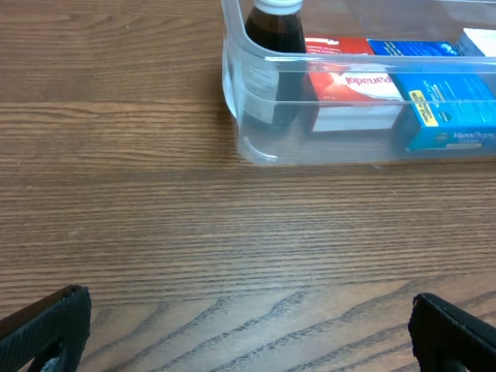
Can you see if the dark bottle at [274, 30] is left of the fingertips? No
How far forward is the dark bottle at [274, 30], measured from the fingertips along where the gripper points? 15.1 cm
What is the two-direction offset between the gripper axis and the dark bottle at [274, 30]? Right 1.5 cm, then up 6.8 cm
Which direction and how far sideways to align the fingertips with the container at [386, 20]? Right 12.0 cm
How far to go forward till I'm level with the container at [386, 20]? 25.4 cm
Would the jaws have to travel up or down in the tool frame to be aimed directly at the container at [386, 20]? Up
